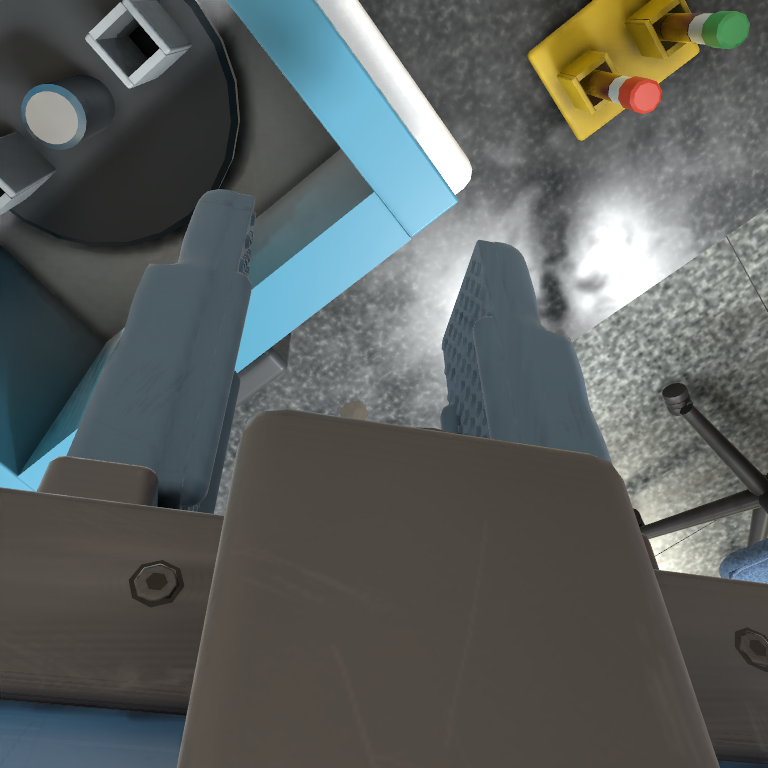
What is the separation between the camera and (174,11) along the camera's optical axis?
306 millimetres

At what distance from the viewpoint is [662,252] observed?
469mm

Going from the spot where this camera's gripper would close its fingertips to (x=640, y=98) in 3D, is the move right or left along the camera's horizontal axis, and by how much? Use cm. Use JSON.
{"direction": "right", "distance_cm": 12.1}

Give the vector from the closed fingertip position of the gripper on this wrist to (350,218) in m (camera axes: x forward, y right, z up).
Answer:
(0.083, -0.005, 0.030)

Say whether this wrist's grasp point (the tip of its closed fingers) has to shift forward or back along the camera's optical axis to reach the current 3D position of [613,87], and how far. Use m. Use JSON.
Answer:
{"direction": "forward", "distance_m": 0.195}

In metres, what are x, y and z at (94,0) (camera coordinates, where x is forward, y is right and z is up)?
(0.302, -0.120, 0.158)

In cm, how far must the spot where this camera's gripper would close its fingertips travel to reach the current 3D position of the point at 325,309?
31.7

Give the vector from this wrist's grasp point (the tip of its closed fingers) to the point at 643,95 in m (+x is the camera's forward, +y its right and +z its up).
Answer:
(0.172, 0.123, 0.106)

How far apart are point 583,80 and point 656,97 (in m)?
0.073

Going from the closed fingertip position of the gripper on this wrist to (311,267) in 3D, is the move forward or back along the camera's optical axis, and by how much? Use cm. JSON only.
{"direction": "forward", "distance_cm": 8.9}

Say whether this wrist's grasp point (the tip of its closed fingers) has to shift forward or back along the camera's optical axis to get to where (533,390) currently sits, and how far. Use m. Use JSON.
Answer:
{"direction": "back", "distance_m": 0.040}

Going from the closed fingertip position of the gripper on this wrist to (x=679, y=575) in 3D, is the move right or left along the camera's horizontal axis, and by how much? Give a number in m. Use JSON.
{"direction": "right", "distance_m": 0.039}

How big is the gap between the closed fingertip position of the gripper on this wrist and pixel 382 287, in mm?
313

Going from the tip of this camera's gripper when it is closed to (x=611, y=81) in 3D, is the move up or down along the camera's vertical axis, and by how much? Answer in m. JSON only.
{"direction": "up", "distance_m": 0.124}

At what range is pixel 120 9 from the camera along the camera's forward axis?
261 mm

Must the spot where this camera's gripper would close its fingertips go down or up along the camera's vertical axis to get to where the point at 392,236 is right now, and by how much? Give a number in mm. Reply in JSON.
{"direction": "up", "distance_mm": 25}

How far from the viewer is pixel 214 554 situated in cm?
7.0

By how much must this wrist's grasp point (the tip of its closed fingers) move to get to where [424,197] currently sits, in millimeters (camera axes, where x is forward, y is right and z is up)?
(81, 19, 37)
